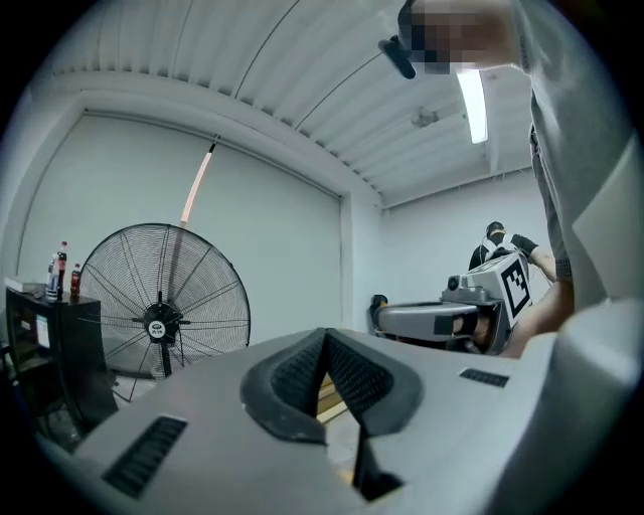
How much farther the surface at column 449, row 205 is than the surface at column 314, row 130 from the camera: 0.41 metres.
The actual distance between the surface at column 324, row 244 and the surface at column 198, row 269 is close to 1.38 metres.
Measured from the camera, the surface at column 251, row 252 is 1.23 metres away.
As for the surface at column 324, row 244 and the surface at column 198, row 269, the farther away is the surface at column 324, row 244.
In camera coordinates, the surface at column 221, row 215 has a depth of 1.09 metres.
The estimated distance from the surface at column 274, row 272 to the surface at column 221, row 215 is 0.67 metres.
The distance between the lens and the surface at column 274, row 272 is 1.36 metres.
